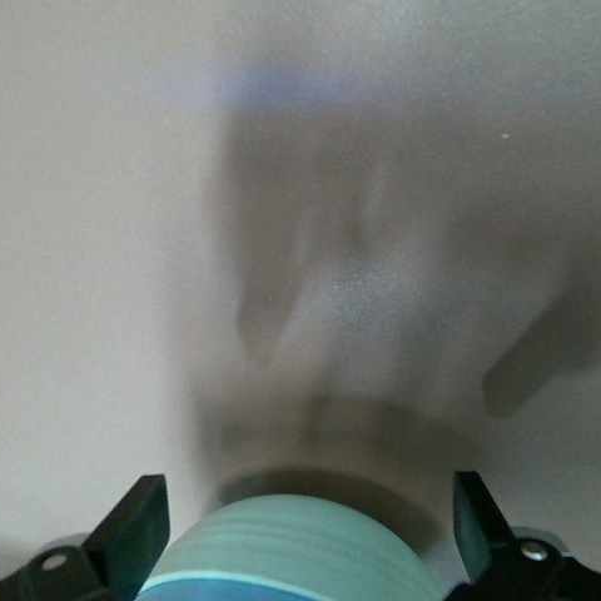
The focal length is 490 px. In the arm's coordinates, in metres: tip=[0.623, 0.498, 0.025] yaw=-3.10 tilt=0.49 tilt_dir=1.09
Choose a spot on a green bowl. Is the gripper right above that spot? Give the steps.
Green bowl: pixel (279, 540)
Going straight down, the gripper lands at: (333, 425)
Error right in the image: about -0.008 m
Error up in the image: about -0.015 m
Image right, in the arm's axes = (cos(yaw), sin(yaw)) = (cos(-3.10), sin(-3.10)) = (-0.999, -0.042)
Image up, in the arm's axes = (-sin(yaw), cos(yaw)) = (0.042, -0.999)
Move = error right * image right + error up * image up = -0.008 * (-0.999, -0.042) + (-0.015) * (0.042, -0.999) = (0.007, 0.015) m
New position = tip + move = (0.623, 0.498) + (0.007, 0.015) = (0.630, 0.513) m
Length of the move = sqrt(0.007^2 + 0.015^2) = 0.017 m
Lined up (within 0.02 m)? 0.017 < 0.02, so yes
